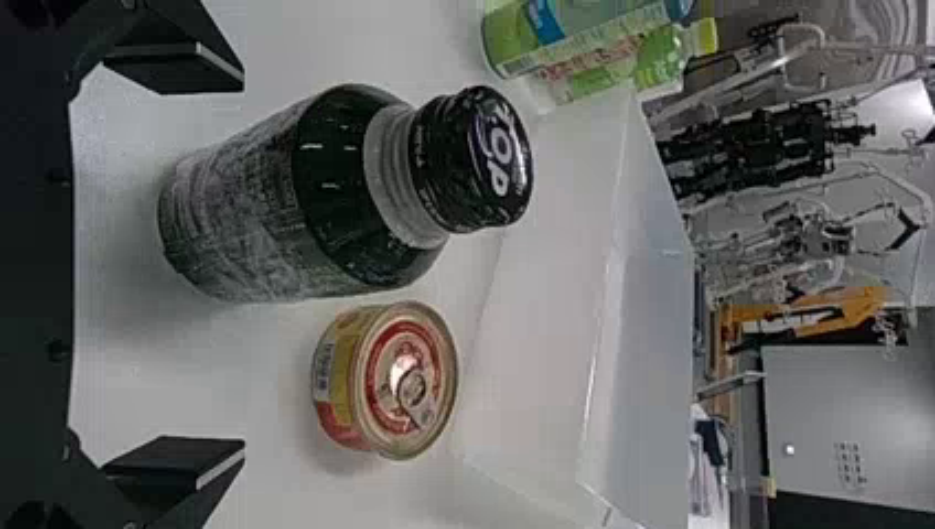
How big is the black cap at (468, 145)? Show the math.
Actual size ≈ 3.5 cm
Edges: (459, 93), (484, 228)
Apparent size = √((484 - 459)² + (228 - 93)²) = 137 px
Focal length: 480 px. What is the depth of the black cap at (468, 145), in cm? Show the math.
Distance = focal length × actual size / apparent size = 480 × 3.5 / 137 = 12.3 cm
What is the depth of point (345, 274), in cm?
13.9
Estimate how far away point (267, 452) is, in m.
0.20
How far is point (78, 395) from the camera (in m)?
0.15
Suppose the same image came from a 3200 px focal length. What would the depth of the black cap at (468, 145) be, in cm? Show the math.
Distance = focal length × actual size / apparent size = 3200 × 3.5 / 137 = 81.8 cm
